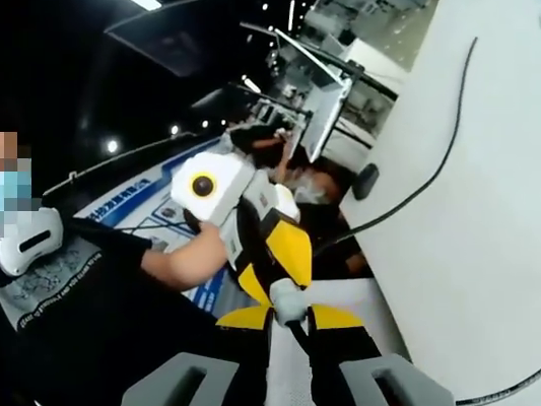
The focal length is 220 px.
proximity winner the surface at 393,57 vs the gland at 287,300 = the gland at 287,300
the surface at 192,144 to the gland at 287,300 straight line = 405.7 centimeters
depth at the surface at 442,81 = 29.7 centimeters
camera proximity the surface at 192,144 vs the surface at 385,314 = the surface at 385,314
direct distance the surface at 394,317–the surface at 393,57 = 335.3 centimeters
